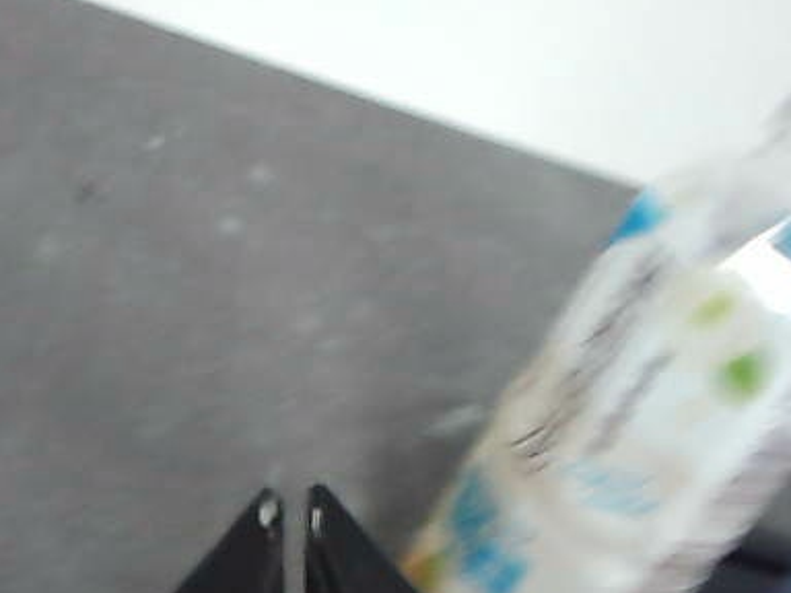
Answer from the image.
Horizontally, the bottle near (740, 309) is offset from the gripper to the right.
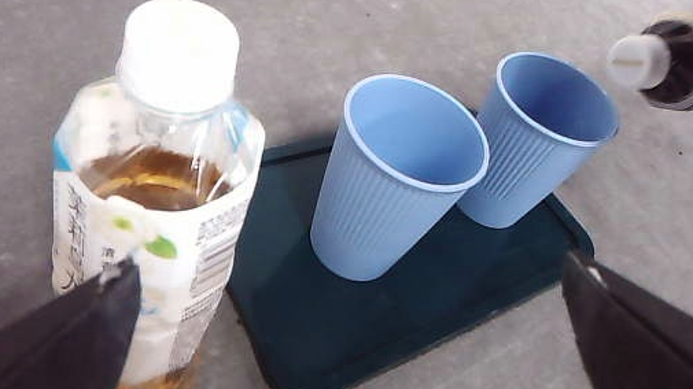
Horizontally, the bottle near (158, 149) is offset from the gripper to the left.
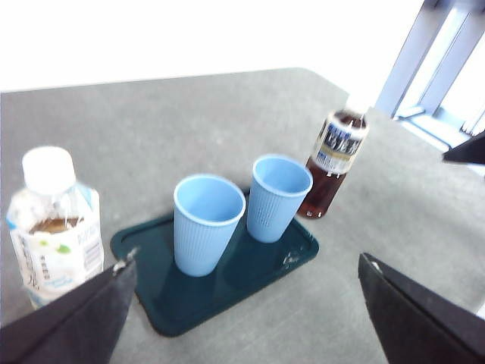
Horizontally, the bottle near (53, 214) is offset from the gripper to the left.
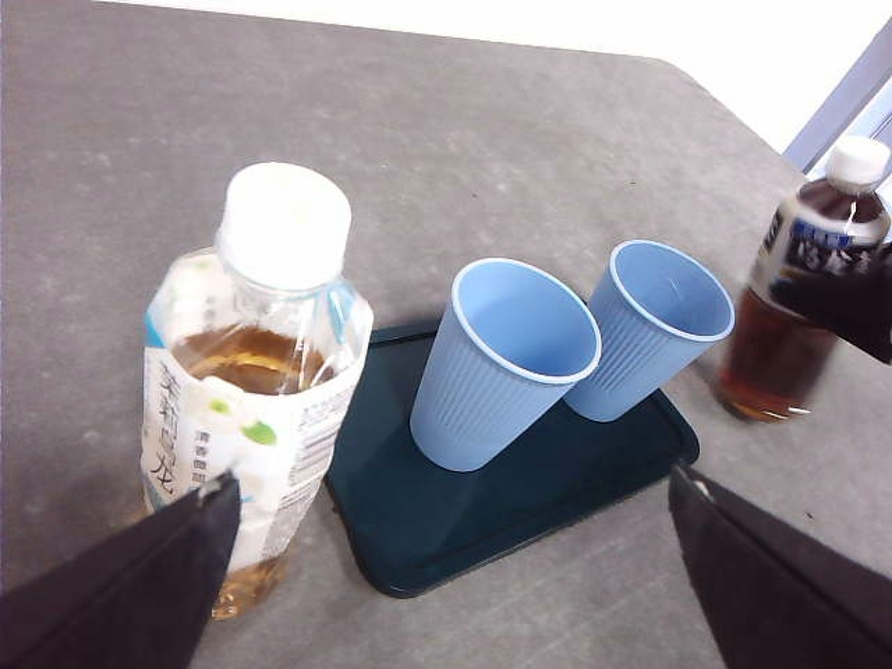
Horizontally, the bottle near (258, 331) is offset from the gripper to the left.
